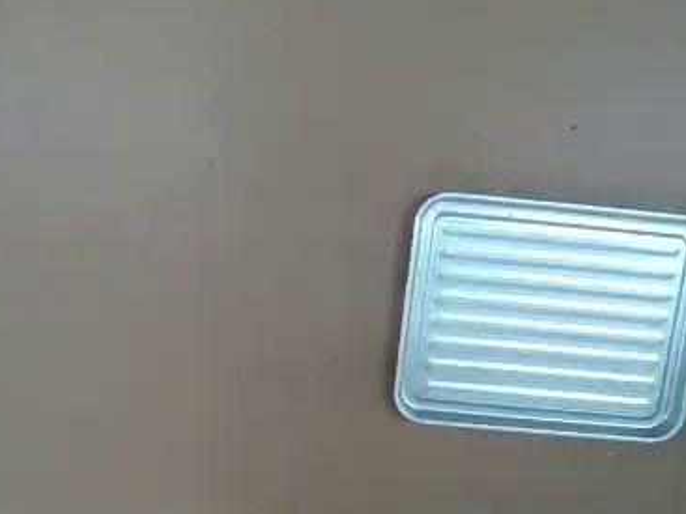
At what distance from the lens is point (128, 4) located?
579mm

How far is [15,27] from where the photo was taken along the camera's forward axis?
573 mm

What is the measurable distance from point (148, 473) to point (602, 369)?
0.41 meters

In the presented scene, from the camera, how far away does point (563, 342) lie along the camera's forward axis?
64.0 centimetres

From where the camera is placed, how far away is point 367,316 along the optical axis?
625 millimetres

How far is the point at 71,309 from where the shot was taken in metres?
0.60

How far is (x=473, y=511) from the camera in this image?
654 mm

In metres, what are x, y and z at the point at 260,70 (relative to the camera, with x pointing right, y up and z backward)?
(-0.068, 0.151, -0.594)

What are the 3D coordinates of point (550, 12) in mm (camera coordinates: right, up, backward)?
(165, 196, -610)

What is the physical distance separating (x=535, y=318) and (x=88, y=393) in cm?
39.2

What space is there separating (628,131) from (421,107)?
0.570 feet

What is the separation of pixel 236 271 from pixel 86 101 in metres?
0.18

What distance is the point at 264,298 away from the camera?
0.62 meters

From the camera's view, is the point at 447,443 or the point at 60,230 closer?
the point at 60,230

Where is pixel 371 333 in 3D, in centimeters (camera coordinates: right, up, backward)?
(2.3, -6.6, -62.7)

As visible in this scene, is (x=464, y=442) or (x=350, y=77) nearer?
(x=350, y=77)

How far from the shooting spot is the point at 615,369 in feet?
2.12

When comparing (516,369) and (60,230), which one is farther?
(516,369)

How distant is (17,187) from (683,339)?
0.58 metres

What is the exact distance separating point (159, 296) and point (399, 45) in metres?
0.29

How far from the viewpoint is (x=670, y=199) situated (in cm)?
63.6
